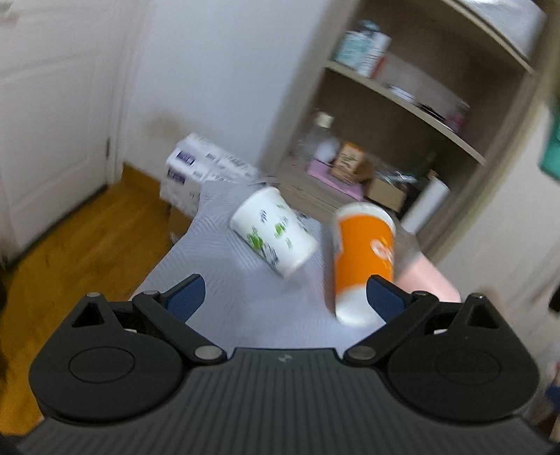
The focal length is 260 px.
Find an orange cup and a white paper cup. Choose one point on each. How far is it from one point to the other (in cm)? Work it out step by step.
Orange cup: at (364, 229), depth ≈ 30.7 cm
White paper cup: at (265, 222), depth ≈ 27.3 cm
Gap across the image ≈ 11.7 cm
Depth gap = 30.7 − 27.3 = 3.4 cm
Total distance = √(gap across the image² + depth gap²) = √(11.7² + 3.4²) = 12.2 cm
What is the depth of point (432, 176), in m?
0.720
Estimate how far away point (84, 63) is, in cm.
67.2
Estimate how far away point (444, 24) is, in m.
0.486
